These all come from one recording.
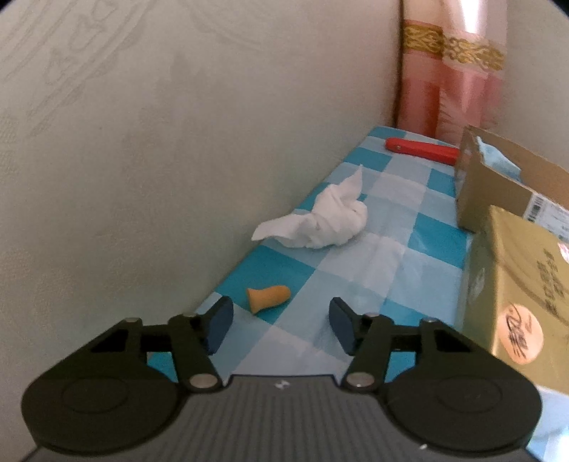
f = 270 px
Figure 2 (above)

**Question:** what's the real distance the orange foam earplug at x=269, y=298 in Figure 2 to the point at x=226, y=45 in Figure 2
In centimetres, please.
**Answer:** My estimate is 15.6 cm.

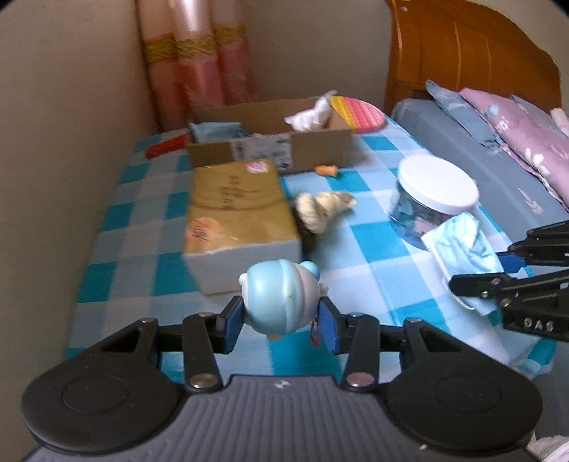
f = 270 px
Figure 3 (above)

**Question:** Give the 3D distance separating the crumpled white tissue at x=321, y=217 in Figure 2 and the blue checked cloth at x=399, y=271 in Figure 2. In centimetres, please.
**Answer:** Looks like 7.3 cm.

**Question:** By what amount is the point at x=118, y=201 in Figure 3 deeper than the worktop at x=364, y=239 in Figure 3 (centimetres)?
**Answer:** 6.6 cm behind.

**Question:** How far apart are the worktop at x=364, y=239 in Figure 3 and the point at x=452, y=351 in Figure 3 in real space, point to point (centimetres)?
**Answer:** Around 22.5 cm, point to point.

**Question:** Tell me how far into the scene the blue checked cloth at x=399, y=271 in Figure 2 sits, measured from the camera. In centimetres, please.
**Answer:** 18.7 cm, roughly.

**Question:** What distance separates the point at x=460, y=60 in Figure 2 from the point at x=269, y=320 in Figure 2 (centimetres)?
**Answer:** My estimate is 50.1 cm.

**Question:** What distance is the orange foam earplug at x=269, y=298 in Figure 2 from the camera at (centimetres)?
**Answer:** It's about 16.7 cm away.

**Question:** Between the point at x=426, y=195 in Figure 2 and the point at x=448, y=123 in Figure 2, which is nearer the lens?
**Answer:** Going with the point at x=426, y=195 in Figure 2.

